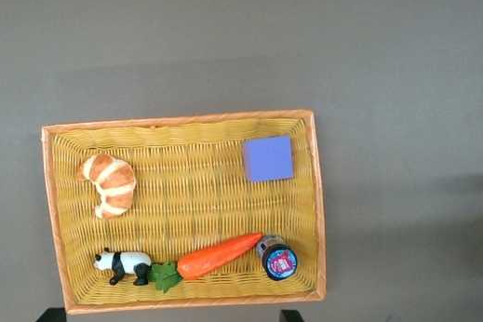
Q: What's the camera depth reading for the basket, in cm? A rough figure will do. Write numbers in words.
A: fifty-eight centimetres
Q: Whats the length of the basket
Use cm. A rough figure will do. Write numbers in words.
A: forty centimetres
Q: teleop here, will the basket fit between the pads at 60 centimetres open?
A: yes
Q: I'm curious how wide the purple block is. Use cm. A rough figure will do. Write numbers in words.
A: seven centimetres
